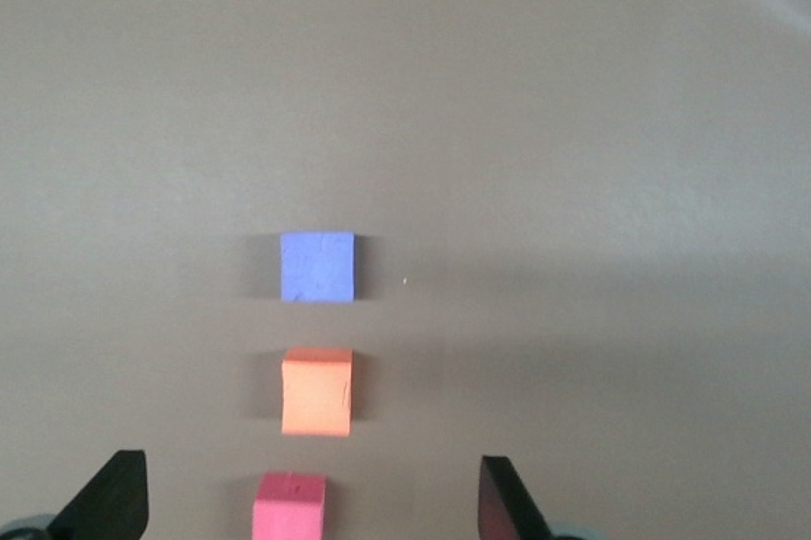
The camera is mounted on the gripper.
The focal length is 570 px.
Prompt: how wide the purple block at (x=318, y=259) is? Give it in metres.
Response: About 0.060m.

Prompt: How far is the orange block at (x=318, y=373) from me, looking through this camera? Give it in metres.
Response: About 0.487m.

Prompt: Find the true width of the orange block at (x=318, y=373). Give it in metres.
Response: About 0.057m.

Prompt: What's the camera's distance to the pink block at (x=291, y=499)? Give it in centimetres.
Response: About 50.1cm.

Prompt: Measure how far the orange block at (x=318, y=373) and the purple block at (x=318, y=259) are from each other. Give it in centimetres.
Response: About 9.8cm.

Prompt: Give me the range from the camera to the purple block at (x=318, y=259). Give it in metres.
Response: About 0.476m.

